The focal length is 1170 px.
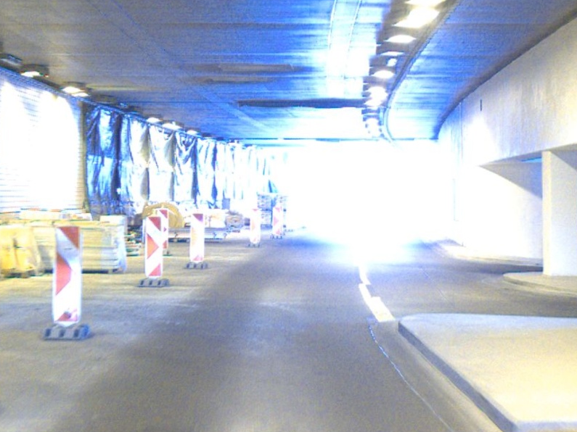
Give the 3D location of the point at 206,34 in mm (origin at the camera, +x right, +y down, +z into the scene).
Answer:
(-1544, -3276, 22032)

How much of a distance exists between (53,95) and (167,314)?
17.8m

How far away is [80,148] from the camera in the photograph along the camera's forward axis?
1394 inches

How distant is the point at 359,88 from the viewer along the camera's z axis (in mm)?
32852

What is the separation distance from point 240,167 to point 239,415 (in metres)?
61.6

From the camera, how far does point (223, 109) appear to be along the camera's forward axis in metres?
40.9

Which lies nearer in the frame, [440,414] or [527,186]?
[440,414]

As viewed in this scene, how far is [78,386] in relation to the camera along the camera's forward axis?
922cm

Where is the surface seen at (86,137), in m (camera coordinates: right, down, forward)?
(-6.24, -2.32, 35.97)

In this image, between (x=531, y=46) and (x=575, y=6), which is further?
(x=531, y=46)

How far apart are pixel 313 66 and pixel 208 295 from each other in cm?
990

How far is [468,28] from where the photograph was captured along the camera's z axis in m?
21.2

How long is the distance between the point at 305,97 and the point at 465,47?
12.3 meters

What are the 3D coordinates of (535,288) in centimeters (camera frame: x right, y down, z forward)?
(434, 121, 2092)

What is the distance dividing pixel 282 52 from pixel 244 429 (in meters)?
17.3

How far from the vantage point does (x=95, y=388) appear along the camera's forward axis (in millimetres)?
9402

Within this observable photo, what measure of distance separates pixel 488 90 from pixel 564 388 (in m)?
22.3

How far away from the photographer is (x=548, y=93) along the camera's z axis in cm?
2234

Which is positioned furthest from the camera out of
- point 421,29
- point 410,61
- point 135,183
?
point 135,183

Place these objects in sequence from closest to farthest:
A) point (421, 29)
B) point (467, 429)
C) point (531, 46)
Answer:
point (467, 429) → point (421, 29) → point (531, 46)

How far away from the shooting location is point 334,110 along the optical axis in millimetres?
41065

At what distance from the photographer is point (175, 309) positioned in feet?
53.2

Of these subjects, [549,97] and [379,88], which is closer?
[549,97]
